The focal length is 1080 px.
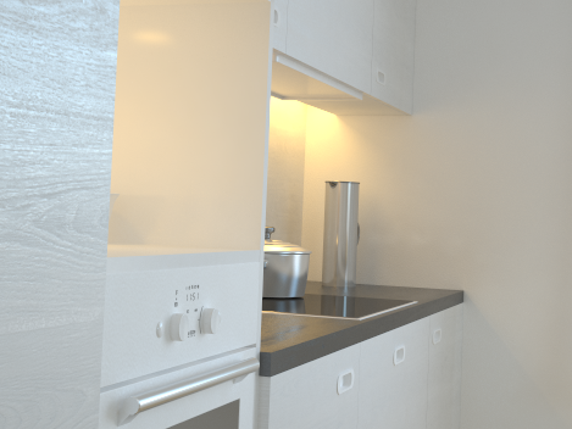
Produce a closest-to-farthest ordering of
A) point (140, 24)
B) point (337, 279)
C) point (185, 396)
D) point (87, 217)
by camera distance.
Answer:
point (87, 217) < point (185, 396) < point (140, 24) < point (337, 279)

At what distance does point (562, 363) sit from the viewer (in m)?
3.62

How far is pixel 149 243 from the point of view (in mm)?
1879

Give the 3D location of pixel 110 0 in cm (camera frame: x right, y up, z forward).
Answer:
(-20, 25, 123)

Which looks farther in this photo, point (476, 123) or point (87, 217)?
point (476, 123)

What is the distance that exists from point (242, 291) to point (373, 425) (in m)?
0.93

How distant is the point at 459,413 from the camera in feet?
12.2

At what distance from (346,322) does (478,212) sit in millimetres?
1424

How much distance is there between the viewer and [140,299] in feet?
4.56

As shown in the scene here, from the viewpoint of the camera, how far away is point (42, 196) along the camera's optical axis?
112 cm

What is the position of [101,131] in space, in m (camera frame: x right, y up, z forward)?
(-0.21, 0.10, 1.23)

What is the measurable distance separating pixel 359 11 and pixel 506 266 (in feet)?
3.65

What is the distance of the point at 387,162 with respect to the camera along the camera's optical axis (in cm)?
381

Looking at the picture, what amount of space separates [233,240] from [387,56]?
1715 millimetres

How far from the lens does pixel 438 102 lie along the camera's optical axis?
12.3ft

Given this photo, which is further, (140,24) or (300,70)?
(300,70)

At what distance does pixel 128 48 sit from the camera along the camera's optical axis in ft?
6.23

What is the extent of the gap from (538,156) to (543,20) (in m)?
0.47

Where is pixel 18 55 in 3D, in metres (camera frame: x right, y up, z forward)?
(-0.27, 0.16, 1.06)

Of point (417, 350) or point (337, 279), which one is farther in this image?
point (337, 279)

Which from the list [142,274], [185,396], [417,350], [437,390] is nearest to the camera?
[142,274]

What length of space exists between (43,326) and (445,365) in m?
2.45

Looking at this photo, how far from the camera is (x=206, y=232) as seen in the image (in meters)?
1.85
